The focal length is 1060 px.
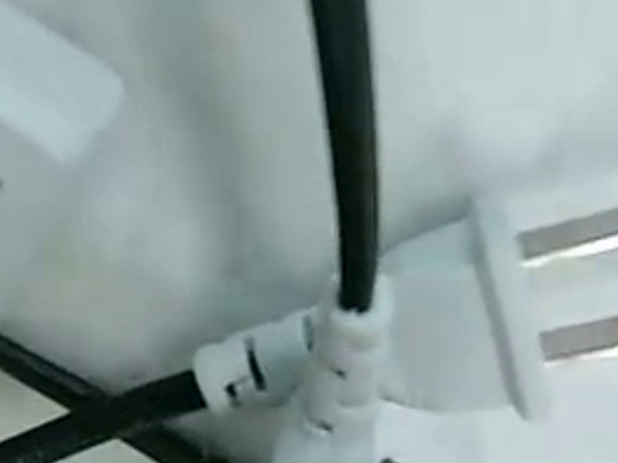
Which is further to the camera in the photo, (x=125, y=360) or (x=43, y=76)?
(x=125, y=360)

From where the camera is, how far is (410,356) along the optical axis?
12.1cm

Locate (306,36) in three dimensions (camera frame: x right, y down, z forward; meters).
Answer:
(0.000, -0.020, 0.112)

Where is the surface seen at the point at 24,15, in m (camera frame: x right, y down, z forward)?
(-0.028, -0.021, 0.107)

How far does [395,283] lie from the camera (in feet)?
0.38

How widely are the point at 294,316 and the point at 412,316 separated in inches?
0.53

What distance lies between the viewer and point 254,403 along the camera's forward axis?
0.403 ft

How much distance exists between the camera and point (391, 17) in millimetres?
111

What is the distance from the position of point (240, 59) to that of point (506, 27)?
0.090 feet

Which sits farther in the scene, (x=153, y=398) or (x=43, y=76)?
(x=153, y=398)

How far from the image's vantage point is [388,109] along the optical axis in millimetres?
115

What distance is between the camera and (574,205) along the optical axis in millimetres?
119

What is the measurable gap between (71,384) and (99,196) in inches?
0.99

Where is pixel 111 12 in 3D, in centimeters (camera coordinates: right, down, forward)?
(-2.0, -2.2, 11.2)

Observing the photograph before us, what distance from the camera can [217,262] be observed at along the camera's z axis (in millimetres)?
124

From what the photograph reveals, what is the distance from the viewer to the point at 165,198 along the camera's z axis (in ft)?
0.40

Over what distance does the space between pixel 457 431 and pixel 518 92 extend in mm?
44

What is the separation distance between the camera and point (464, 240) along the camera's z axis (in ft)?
0.38

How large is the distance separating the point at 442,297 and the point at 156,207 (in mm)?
34
